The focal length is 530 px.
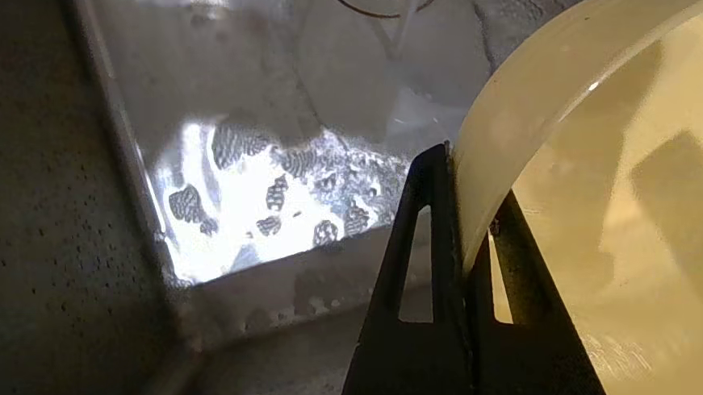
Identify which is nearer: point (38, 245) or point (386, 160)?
point (38, 245)

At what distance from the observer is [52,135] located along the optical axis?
13.01 inches

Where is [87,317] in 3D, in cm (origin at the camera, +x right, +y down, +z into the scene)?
(-14.9, 6.8, 31.2)

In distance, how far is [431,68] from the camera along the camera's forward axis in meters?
0.428

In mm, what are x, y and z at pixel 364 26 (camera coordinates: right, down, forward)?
(11, -139, 423)

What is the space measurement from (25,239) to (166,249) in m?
0.147

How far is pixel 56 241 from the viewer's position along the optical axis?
12.02 inches

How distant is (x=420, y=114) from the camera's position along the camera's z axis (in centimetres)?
42.9

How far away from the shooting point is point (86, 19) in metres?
0.406

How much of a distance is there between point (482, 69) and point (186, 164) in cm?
25.0

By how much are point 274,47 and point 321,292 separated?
199mm

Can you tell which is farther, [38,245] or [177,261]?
[177,261]

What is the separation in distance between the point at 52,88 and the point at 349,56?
0.208 m

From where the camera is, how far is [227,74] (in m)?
0.418

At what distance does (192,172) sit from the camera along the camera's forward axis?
1.382 ft

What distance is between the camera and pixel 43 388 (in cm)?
25.9

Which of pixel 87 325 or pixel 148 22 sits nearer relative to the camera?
pixel 87 325

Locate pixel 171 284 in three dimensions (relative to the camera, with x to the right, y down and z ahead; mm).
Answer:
(-139, 68, 423)

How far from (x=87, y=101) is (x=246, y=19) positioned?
130mm

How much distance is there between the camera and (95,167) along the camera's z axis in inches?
14.73

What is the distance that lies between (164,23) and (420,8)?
0.660 ft
